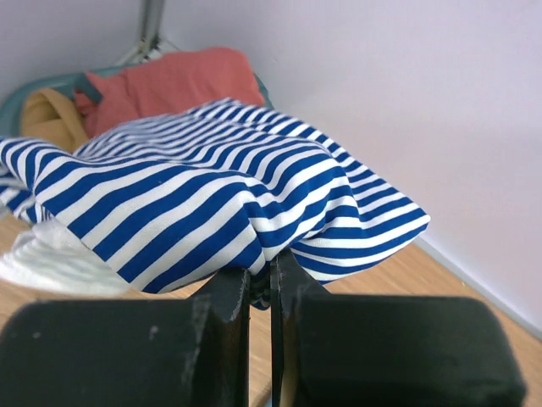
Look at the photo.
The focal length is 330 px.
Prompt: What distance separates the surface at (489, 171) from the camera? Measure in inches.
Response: Roughly 20.3 in.

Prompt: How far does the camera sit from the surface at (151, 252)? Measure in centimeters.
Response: It's about 10.9 cm away.

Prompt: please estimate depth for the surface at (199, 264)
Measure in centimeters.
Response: It's 10.8 cm away.

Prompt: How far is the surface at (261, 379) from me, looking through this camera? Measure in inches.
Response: It's about 19.2 in away.

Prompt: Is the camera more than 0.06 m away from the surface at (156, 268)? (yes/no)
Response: Yes.

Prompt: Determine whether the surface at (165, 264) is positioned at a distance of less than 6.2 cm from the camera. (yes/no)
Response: No.

